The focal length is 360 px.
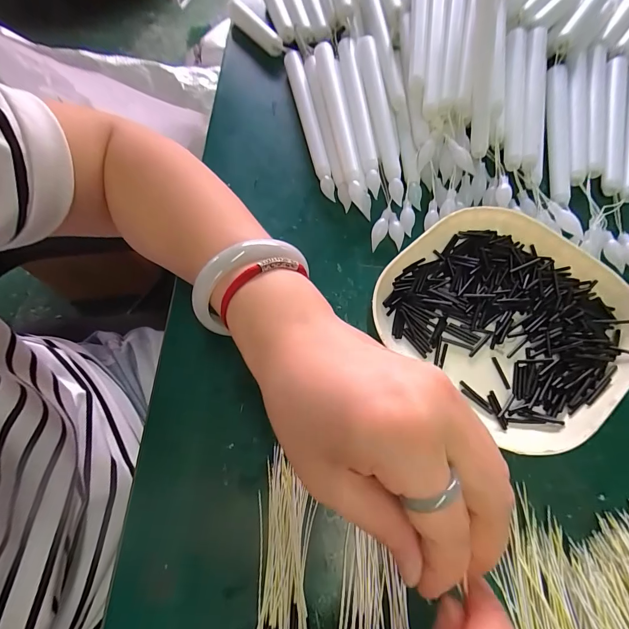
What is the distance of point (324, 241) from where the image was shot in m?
0.267

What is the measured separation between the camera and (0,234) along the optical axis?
19.5cm

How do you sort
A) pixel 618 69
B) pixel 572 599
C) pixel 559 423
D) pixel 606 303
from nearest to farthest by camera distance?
1. pixel 572 599
2. pixel 559 423
3. pixel 606 303
4. pixel 618 69

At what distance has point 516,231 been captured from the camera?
24.5 cm

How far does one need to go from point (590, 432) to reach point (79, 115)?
353mm

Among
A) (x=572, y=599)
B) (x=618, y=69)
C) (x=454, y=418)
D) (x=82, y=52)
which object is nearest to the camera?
(x=454, y=418)

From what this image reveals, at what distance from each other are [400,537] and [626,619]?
0.398ft

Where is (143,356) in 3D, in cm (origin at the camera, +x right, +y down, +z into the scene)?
(-18.8, 4.6, 39.1)

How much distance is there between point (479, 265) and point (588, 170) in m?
0.127

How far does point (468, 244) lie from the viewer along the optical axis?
0.246 m

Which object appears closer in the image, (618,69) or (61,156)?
(61,156)

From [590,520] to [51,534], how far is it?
13.02 inches

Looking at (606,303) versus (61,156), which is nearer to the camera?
(61,156)

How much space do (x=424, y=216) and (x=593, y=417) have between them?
0.161 m

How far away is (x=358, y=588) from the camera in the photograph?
0.580ft

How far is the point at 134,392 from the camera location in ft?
1.221

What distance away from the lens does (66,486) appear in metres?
0.256

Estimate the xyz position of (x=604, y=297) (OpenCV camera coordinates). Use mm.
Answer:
(183, -11, 223)

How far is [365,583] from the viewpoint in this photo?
177mm

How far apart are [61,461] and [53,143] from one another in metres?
0.210

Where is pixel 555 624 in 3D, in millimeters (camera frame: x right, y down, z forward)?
(110, 141, 164)

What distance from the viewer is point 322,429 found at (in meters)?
0.123
